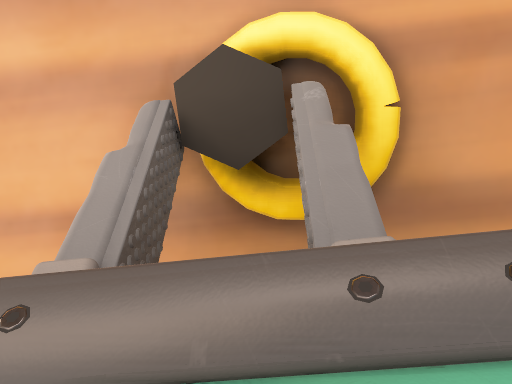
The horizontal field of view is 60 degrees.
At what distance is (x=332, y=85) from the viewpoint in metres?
0.17

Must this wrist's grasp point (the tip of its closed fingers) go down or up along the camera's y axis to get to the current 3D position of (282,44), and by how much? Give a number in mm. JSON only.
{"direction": "up", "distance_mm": 26}

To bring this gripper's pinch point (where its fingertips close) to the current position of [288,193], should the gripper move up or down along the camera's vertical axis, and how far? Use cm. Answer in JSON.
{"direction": "down", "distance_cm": 2.6}

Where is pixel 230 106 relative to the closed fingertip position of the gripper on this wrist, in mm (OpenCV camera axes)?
(-1, -2, -8)

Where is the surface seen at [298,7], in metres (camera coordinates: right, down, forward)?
(0.016, -0.068, 0.164)

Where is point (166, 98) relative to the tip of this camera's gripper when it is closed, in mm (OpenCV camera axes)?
(-28, -11, 23)

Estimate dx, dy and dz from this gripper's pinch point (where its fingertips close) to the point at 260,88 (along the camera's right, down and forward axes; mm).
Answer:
(8, -8, -10)

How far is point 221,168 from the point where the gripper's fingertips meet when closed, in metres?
0.02

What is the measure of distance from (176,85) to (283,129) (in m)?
0.04

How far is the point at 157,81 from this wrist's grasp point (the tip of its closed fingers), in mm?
42

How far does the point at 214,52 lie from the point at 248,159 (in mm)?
35

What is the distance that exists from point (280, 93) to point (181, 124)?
0.03 m

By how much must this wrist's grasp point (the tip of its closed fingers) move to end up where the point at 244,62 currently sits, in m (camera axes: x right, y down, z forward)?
(0.003, -0.016, -0.011)

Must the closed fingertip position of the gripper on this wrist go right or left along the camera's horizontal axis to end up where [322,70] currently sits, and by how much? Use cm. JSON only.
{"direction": "right", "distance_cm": 3.2}

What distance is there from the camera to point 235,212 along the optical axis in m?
0.18

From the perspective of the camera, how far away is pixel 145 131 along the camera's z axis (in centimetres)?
13.0

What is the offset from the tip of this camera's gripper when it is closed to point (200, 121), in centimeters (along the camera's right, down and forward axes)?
(-1.1, 0.2, -0.7)

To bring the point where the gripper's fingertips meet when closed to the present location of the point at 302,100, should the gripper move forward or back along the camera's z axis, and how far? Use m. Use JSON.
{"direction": "back", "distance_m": 0.018}

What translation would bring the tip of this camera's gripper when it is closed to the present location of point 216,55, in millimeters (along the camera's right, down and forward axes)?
(-5, -18, -10)

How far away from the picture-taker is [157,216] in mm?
116
